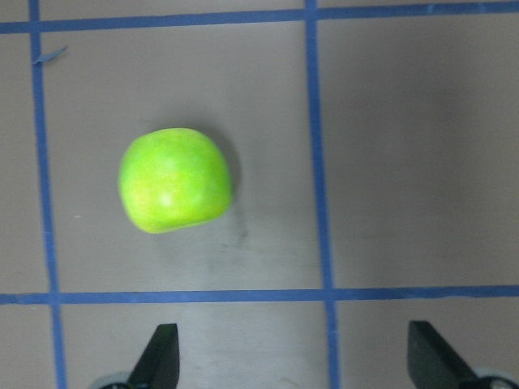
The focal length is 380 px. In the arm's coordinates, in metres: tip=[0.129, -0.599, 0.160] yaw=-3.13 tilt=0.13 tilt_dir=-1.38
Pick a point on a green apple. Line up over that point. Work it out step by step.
Green apple: at (175, 184)
Where the gripper would land: (282, 265)
Error right in the image ≈ -0.071 m
Error up in the image ≈ 0.069 m
Image right, in the arm's axes = (cos(yaw), sin(yaw)) = (cos(-3.13), sin(-3.13)) = (-1.000, -0.012)
Image up, in the arm's axes = (-sin(yaw), cos(yaw)) = (0.012, -1.000)
Move = error right · image right + error up · image up = -0.071 · (-1.000, -0.012) + 0.069 · (0.012, -1.000) = (0.072, -0.068) m
Goal = tip + move = (0.129, -0.599) + (0.072, -0.068) = (0.201, -0.667) m
Length of the move = √(0.072² + (-0.068)²) = 0.099 m
Lined up before moving (within 0.02 m)? 0.099 ≥ 0.02, so no
